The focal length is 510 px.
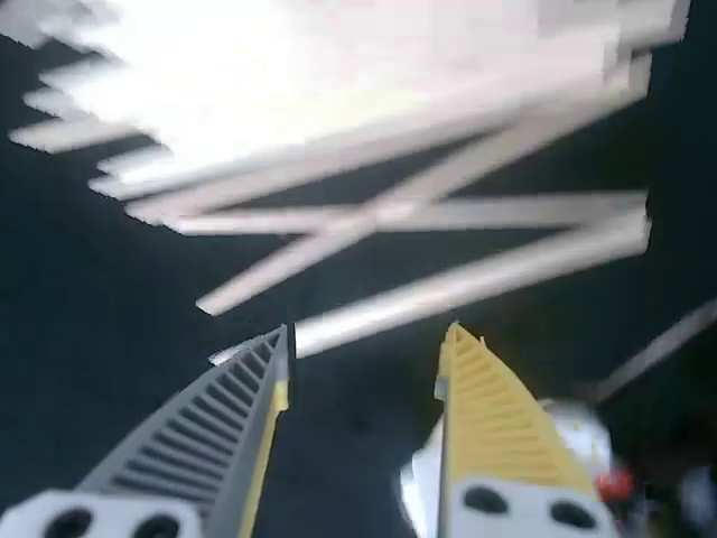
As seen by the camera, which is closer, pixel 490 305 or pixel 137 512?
pixel 137 512

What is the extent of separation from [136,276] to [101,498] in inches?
6.73

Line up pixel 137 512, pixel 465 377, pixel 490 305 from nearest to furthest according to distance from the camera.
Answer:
pixel 137 512 → pixel 465 377 → pixel 490 305

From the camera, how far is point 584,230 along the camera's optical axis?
219mm

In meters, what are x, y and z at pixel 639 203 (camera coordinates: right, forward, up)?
(0.123, 0.214, 0.024)

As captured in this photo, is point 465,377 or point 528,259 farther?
point 528,259

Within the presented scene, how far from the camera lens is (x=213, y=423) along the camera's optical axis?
0.309 ft

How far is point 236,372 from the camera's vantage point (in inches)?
4.34

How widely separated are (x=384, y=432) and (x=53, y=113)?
0.209m

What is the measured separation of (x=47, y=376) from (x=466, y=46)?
0.785 feet

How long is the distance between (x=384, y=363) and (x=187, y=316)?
9.5 cm

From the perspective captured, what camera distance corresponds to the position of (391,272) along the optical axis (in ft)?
0.749

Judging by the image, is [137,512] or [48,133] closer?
[137,512]

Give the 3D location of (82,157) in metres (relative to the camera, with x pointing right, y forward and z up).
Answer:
(-0.109, 0.213, 0.043)

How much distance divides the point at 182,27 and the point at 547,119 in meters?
0.146

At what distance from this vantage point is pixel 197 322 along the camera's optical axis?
23.7 centimetres

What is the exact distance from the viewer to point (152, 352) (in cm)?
24.2

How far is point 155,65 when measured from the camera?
0.199 meters

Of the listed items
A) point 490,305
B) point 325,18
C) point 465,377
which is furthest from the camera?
point 490,305

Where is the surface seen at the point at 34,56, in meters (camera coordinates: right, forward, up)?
(-0.123, 0.201, 0.081)

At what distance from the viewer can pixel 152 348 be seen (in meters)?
0.241

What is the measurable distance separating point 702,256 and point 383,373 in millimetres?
149

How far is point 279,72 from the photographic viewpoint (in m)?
0.198
